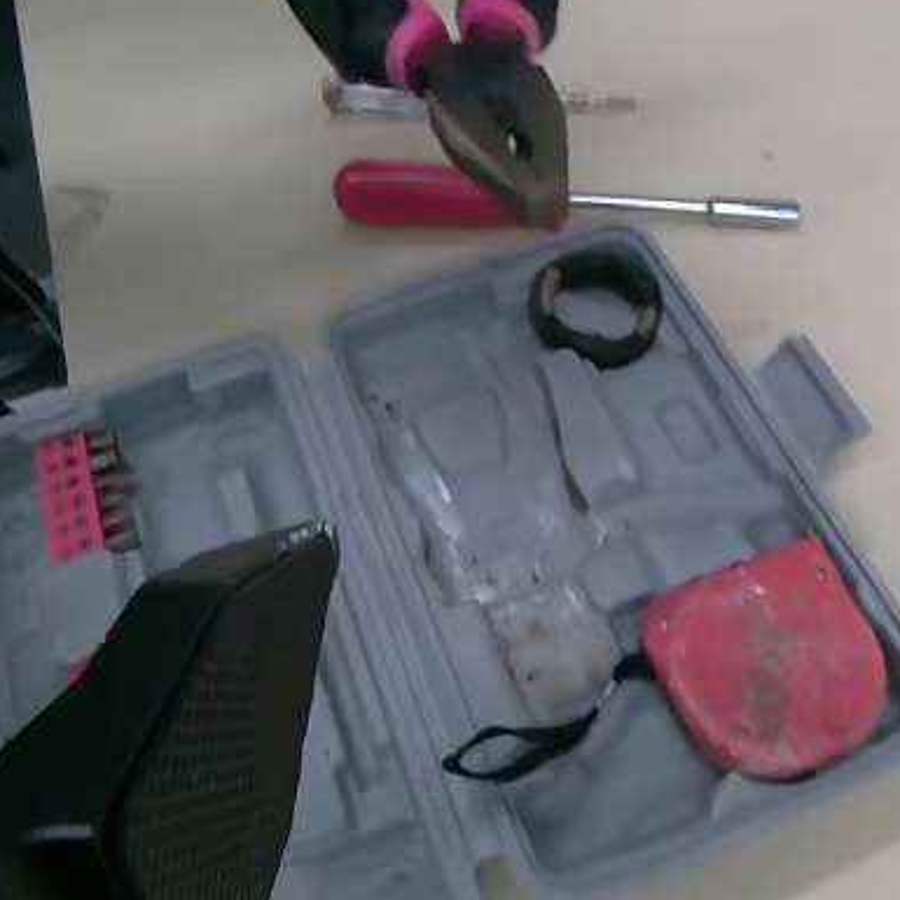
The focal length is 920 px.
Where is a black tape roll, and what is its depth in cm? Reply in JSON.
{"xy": [618, 274], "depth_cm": 32.3}
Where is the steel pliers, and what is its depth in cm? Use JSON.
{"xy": [485, 87], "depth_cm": 20.1}
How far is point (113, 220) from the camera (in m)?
0.363
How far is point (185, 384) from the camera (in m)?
0.299
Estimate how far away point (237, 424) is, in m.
0.298
